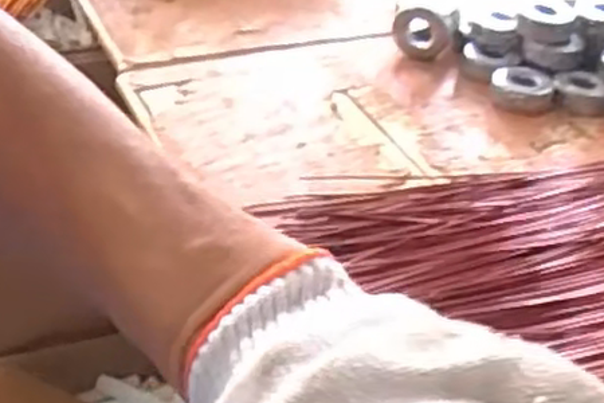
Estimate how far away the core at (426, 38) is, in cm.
82.4
